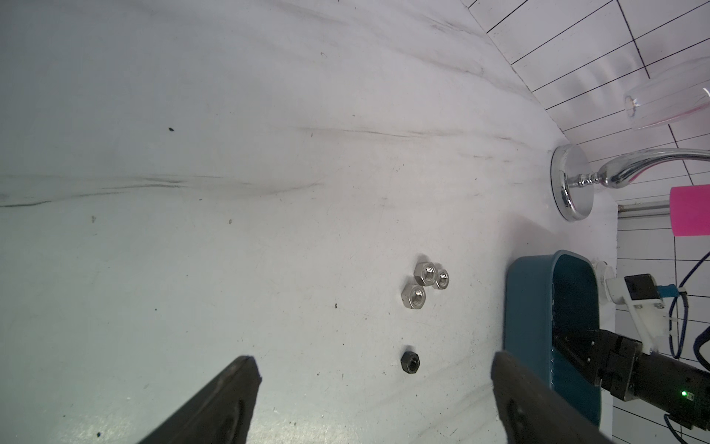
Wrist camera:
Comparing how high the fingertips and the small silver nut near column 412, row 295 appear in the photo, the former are lower.
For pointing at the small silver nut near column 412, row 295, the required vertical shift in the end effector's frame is down.
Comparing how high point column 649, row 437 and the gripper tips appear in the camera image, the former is lower.
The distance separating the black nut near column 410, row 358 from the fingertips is 19.2 centimeters.
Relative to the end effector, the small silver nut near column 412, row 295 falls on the right.
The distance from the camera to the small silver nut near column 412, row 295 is 27.3 centimeters.
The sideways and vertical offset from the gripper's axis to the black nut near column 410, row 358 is 5.0 centimeters right and 14.9 centimeters down.
